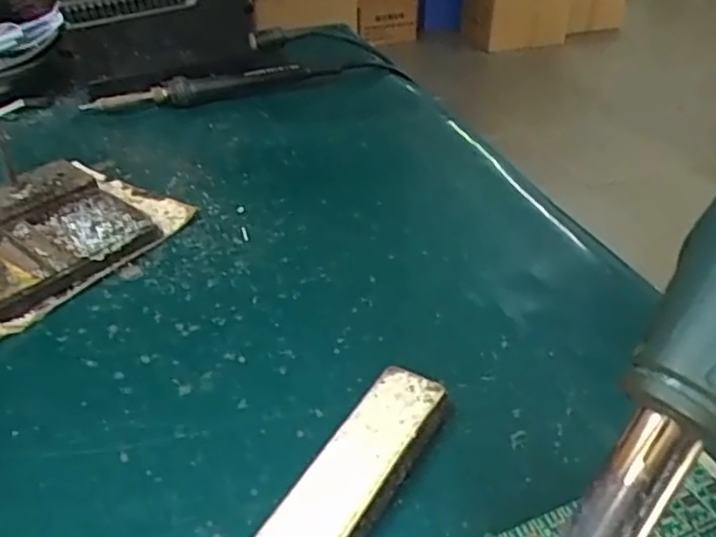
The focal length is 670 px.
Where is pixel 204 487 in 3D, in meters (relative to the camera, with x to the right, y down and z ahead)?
(-0.061, 0.087, 0.266)

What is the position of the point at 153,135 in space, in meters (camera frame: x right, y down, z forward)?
(-0.159, -0.104, 0.521)

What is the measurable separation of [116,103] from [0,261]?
211 mm

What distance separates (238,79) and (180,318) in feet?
0.952

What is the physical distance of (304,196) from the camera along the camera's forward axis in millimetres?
443

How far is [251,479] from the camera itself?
0.268 metres

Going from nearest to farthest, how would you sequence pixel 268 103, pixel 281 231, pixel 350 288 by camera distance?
pixel 350 288 → pixel 281 231 → pixel 268 103

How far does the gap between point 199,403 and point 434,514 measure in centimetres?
11.6

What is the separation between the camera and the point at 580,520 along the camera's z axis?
16.4 centimetres

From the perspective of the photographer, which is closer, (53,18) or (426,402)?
(426,402)

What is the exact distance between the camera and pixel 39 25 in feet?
1.845

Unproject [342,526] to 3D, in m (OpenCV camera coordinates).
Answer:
(-0.005, 0.089, 0.231)

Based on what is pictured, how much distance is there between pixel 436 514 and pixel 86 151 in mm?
382

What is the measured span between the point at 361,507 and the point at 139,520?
0.087 m

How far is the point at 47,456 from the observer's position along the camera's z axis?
0.910ft

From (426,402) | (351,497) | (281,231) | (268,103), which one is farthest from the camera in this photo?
(268,103)

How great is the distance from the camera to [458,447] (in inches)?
11.09

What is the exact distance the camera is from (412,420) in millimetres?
269

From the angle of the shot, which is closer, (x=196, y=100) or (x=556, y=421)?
(x=556, y=421)

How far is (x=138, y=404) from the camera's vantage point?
0.302 metres

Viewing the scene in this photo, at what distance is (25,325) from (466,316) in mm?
226

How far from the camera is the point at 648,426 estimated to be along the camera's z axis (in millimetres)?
166

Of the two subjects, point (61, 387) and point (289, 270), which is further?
point (289, 270)
